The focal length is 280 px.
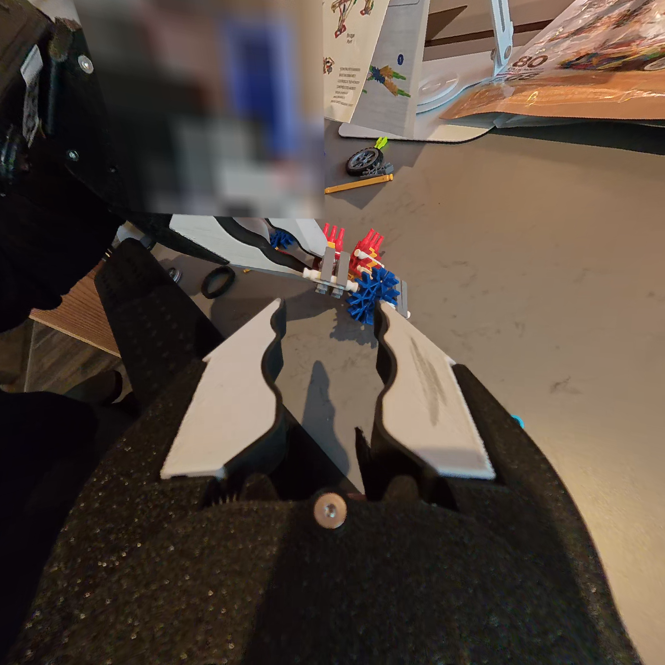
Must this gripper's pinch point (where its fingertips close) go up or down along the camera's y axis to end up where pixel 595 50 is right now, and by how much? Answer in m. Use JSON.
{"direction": "up", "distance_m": 0.256}

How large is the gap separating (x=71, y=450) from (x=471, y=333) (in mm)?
306

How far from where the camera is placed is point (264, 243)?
7.50 inches

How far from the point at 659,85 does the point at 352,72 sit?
219mm

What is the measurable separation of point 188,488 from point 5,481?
21.9 centimetres

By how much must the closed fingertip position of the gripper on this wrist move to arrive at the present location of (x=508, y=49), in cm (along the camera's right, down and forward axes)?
(18.6, -28.6, 14.4)

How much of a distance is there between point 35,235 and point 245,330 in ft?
0.92

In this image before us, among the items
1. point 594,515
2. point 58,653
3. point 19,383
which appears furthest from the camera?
point 19,383

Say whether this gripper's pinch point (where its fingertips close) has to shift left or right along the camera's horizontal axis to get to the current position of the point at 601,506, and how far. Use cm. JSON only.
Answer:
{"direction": "right", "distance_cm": 11.9}

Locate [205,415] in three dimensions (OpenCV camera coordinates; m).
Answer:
(-0.034, 0.022, 0.074)

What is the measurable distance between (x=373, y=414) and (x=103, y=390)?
0.52 metres

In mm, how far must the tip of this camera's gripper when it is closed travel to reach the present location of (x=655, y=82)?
290

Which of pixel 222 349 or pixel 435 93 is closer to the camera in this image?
pixel 222 349

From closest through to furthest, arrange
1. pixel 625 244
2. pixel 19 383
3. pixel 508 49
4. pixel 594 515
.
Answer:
pixel 594 515 → pixel 625 244 → pixel 508 49 → pixel 19 383

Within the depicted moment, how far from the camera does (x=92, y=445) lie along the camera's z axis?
0.732 feet

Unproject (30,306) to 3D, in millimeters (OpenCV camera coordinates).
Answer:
(-314, -28, 290)

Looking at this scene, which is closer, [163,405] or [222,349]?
[163,405]

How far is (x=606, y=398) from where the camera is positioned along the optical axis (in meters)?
0.14

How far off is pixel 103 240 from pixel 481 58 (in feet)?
1.62

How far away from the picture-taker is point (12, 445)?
195 mm

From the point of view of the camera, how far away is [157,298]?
1.092ft

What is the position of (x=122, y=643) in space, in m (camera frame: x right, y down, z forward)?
(-0.028, 0.042, 0.037)

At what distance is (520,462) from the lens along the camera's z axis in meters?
0.06

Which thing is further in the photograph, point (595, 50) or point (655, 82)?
point (595, 50)

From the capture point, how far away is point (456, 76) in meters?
0.33

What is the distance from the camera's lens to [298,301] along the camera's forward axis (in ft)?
0.88

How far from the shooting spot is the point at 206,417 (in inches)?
2.89
